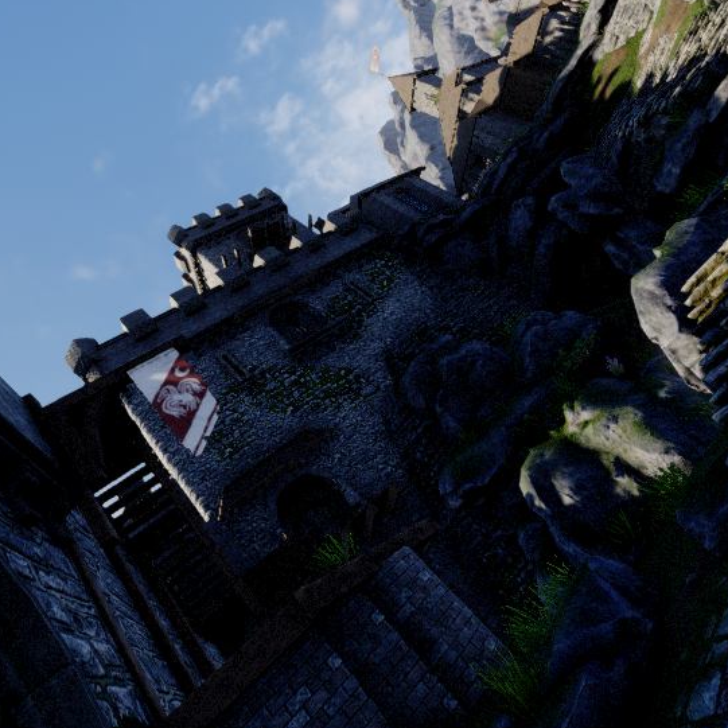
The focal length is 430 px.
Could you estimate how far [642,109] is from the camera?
1587 centimetres

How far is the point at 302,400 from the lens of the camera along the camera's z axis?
70.6 ft

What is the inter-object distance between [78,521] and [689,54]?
22535 mm

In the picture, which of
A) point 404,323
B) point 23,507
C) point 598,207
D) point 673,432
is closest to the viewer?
point 23,507

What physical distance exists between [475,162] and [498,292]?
18.4m

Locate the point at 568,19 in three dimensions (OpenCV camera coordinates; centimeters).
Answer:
(1339, -2258, 2971)

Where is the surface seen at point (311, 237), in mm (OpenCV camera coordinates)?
(-3544, -8387, 29007)

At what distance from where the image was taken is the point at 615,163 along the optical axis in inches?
712

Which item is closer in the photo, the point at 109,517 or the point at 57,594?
the point at 57,594

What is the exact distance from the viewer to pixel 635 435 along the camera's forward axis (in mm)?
10259

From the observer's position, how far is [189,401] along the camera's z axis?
867cm

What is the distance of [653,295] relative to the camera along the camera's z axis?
7983 mm

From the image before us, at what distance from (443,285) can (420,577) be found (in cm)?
2184

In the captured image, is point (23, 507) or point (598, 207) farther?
point (598, 207)

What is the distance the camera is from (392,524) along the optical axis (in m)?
17.6

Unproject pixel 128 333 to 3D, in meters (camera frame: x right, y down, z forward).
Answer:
(-12.94, -1.67, 23.35)

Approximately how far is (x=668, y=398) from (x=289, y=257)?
2276 centimetres

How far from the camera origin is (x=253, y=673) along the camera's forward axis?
5.51 meters

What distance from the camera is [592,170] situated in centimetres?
2066

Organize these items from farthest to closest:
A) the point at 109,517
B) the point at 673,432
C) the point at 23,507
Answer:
the point at 109,517, the point at 673,432, the point at 23,507

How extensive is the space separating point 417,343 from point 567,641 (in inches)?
741

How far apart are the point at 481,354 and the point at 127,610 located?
1533cm

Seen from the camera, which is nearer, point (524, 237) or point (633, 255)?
point (633, 255)
